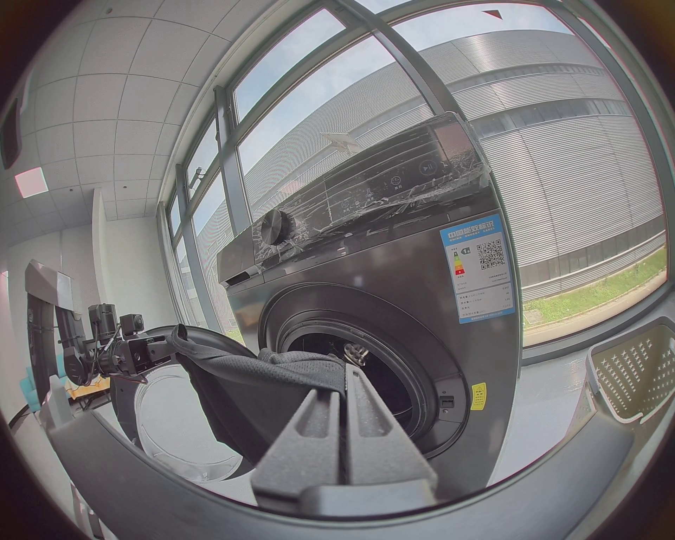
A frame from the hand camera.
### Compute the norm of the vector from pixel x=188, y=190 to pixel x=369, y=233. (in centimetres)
301.7 cm.

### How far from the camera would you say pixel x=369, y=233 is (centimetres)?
21.5 cm.

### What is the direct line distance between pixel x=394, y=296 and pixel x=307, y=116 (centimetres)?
128.9 cm.

